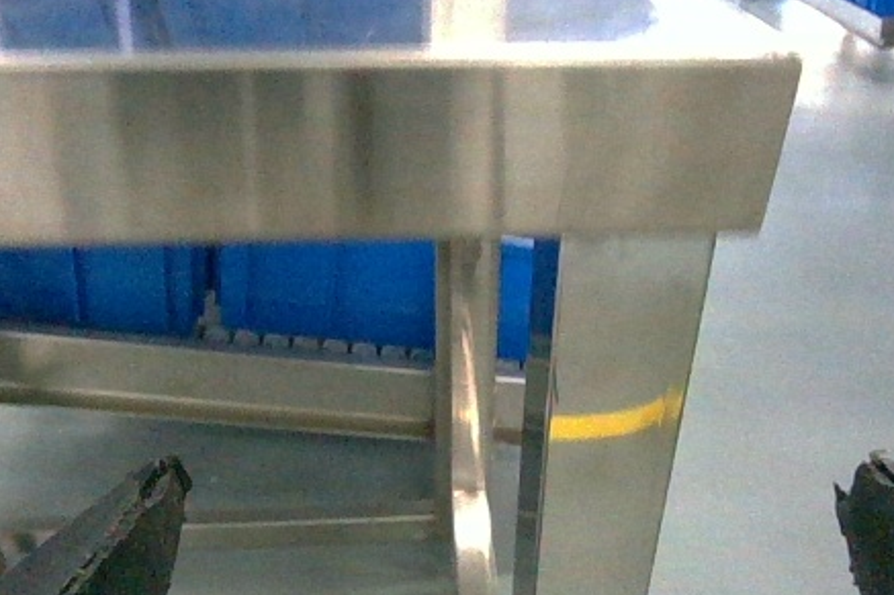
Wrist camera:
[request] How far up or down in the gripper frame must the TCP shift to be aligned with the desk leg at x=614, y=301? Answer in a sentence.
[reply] Move the gripper 3.6 centimetres down.
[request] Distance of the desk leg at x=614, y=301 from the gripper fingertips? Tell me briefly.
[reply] About 11.9 centimetres.
